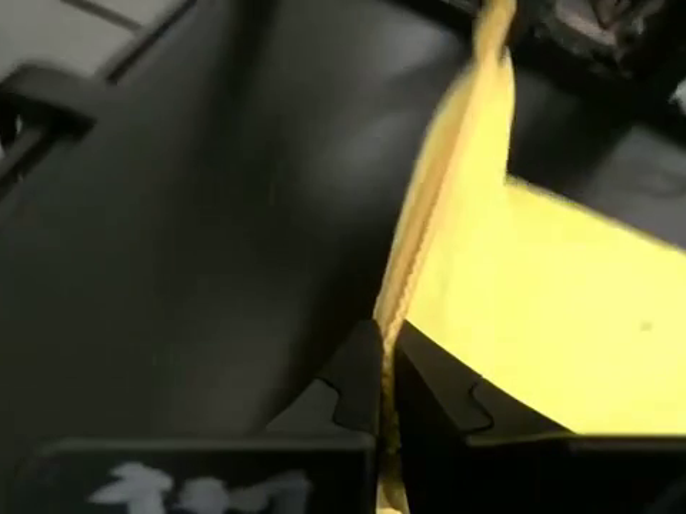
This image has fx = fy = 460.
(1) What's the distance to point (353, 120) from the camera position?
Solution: 26.5 centimeters
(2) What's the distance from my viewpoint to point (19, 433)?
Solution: 12.6 centimeters
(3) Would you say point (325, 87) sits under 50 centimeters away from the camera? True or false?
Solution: true
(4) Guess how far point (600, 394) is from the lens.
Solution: 20.9 centimeters
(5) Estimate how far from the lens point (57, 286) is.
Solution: 15.3 centimeters
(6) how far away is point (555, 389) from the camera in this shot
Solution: 20.2 centimeters
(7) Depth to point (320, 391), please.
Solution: 7.0 centimeters
